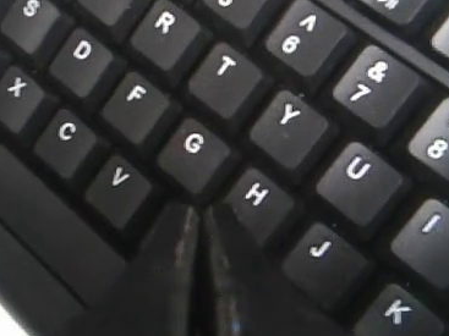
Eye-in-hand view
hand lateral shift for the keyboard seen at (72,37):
3 cm to the left
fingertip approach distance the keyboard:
5 cm
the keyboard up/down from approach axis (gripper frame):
4 cm up
